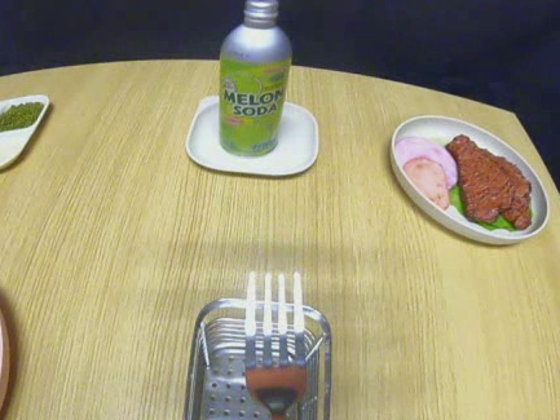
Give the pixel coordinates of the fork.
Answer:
[274,343]

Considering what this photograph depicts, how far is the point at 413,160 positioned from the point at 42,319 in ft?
1.334

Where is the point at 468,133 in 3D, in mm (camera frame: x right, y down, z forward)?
(235, -126, 503)

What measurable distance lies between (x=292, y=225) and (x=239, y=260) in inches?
2.58

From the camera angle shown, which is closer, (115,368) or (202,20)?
(115,368)

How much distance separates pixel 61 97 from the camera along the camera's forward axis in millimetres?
535

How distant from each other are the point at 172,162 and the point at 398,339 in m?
0.304

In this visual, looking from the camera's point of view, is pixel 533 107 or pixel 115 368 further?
pixel 533 107

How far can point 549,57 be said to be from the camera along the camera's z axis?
568 mm

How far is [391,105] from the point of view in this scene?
560 mm

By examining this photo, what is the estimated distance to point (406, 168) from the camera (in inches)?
17.34

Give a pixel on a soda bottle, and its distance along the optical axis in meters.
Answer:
(254, 78), 0.358 meters

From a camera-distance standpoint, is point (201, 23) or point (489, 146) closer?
point (489, 146)

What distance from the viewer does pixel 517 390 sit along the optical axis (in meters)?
0.296

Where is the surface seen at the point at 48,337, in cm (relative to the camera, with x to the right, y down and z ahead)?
(-19.3, 10.8, 29.8)

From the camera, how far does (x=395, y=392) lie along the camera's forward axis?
11.40 inches

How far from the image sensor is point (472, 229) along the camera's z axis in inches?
15.19

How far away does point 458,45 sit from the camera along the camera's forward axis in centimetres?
61.0

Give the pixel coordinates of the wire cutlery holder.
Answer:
(220, 414)

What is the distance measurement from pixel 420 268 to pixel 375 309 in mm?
71
